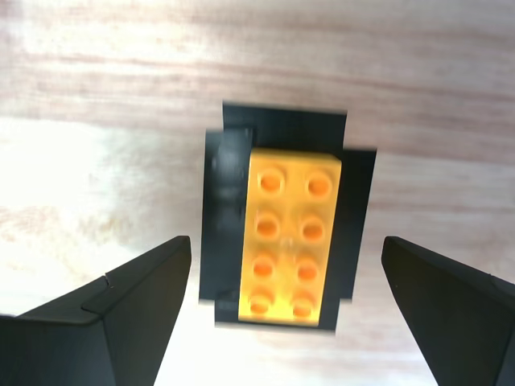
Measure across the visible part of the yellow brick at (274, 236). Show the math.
Actual span ≈ 3.2 cm
Opposite edges: (244, 234), (330, 241)
Span in the image = √((330 - 244)² + (241 - 234)²) = 86 px
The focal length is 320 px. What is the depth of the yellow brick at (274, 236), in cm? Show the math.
Distance from the camera = focal length · actual span / span in the image = 320 · 3.2 / 86 = 11.9 cm
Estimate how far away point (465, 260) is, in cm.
14.6
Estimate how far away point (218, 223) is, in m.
0.142
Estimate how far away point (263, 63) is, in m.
0.125
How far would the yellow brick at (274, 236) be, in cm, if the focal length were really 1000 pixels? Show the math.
Distance from the camera = focal length · actual span / span in the image = 1000 · 3.2 / 86 = 37.2 cm
